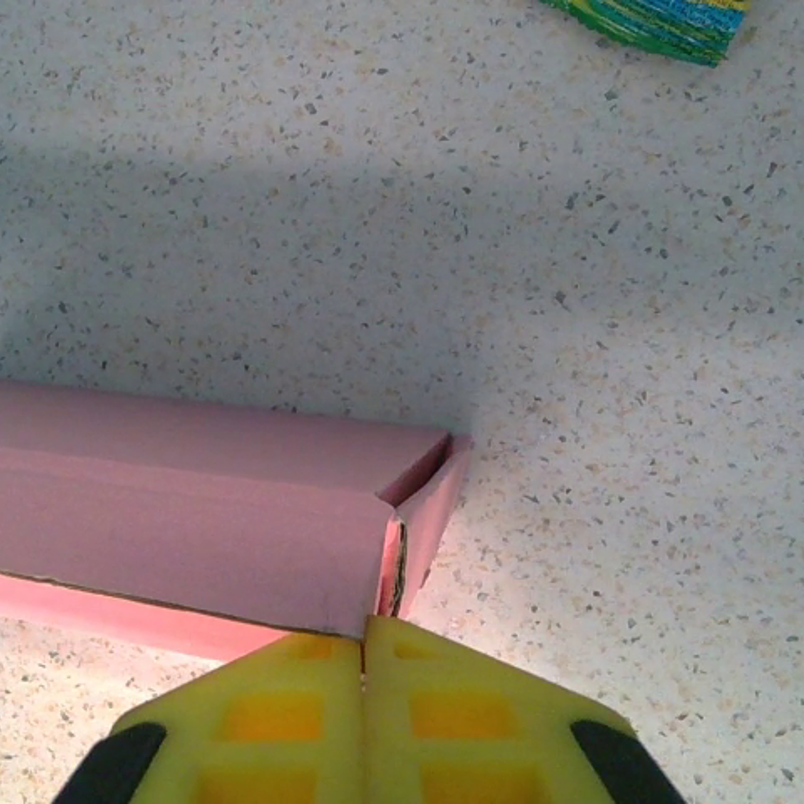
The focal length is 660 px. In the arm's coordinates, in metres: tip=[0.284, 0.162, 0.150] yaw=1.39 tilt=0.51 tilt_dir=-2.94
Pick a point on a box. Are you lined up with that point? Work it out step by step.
Box: at (195, 528)
Where the gripper would land: (446, 512)
Offset right in the picture ≈ -0.029 m
Offset up in the picture ≈ 0.015 m (as if seen from straight overhead; perspective puts the point's pixel below the landing spot)
Picture right, in the arm's axes = (cos(yaw), sin(yaw)) = (cos(1.39), sin(1.39)) = (0.180, 0.984)
Picture up, in the arm's axes = (-sin(yaw), cos(yaw)) = (-0.984, 0.180)
Move = offset right × picture right + offset up × picture up = -0.029 × (0.180, 0.984) + 0.015 × (-0.984, 0.180) = (-0.020, -0.026) m
Goal = tip + move = (0.284, 0.162) + (-0.020, -0.026) = (0.264, 0.136) m
Length of the move = √((-0.020)² + (-0.026)²) = 0.033 m
Lined up (within 0.02 m)? 0.033 ≥ 0.02, so no
